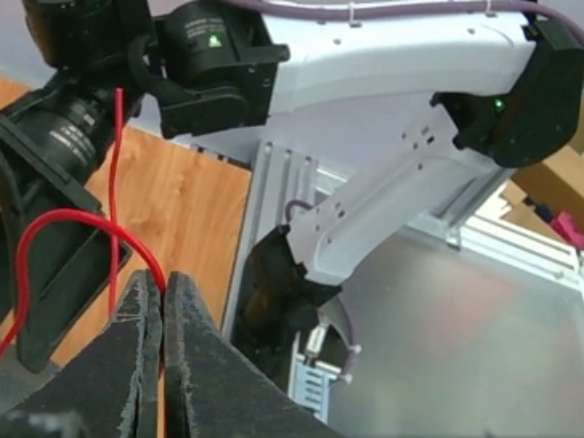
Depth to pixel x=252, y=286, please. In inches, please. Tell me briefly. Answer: The range from the camera to pixel x=252, y=286 is 32.1 in.
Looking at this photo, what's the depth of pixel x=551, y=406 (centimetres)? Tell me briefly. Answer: Pixel x=551, y=406 has a depth from the camera of 91.5 cm.
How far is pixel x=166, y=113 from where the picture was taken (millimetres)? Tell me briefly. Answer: Along the camera's viewing axis, pixel x=166, y=113 is 412 mm out.
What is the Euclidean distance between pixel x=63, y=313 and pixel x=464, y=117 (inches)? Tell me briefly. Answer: The 3D distance between pixel x=63, y=313 and pixel x=464, y=117 comes to 13.8 in.
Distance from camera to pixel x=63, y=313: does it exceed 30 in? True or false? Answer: false
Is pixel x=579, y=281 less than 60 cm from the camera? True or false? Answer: false
